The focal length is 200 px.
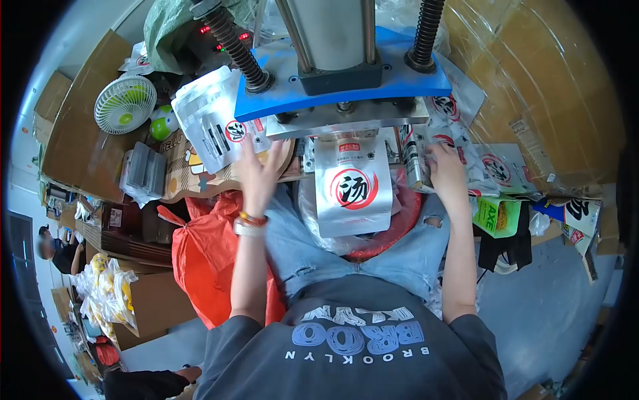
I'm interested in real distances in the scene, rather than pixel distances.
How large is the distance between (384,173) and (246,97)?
0.25 meters

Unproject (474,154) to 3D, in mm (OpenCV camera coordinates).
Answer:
(319, -87, 332)

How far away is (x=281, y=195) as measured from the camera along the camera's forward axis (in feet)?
1.98

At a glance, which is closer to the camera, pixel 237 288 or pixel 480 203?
pixel 237 288

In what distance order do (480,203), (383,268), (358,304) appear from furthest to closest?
(383,268), (480,203), (358,304)

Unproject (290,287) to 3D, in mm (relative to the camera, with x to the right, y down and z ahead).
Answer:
(-81, 239, 492)

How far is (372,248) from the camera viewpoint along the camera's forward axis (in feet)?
1.77

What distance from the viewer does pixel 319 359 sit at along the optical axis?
0.604 ft

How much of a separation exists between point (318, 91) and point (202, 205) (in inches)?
25.87

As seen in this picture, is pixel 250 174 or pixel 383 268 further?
pixel 383 268

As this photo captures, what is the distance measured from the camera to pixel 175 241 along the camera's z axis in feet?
1.47

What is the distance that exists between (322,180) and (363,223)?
10.5 cm

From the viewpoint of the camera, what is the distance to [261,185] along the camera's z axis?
1.075ft

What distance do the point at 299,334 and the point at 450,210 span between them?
28.6 cm

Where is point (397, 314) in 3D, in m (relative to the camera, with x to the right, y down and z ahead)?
(0.124, 0.193, 0.277)

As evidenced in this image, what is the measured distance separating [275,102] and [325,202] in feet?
0.64

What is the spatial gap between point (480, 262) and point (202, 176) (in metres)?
0.97

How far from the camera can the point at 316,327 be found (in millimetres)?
235

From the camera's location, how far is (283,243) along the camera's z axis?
514 mm

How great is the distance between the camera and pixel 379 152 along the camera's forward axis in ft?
1.12

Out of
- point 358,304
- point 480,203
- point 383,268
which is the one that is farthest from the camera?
point 383,268

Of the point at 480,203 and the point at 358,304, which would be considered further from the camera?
the point at 480,203

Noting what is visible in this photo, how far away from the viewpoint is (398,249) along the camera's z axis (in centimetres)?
50.9
